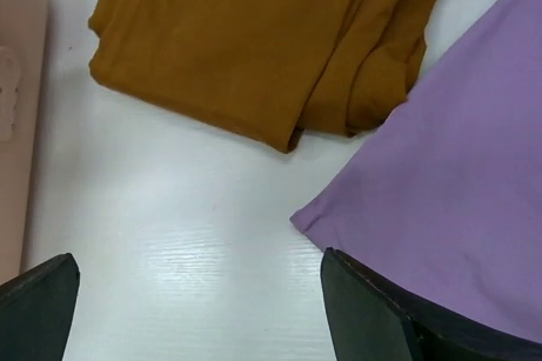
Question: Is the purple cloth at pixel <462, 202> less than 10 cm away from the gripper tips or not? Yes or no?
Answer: no

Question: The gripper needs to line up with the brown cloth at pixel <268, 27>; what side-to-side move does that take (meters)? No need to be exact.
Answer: right by 0.04 m

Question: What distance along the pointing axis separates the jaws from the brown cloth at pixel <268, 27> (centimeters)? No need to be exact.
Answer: 23 cm

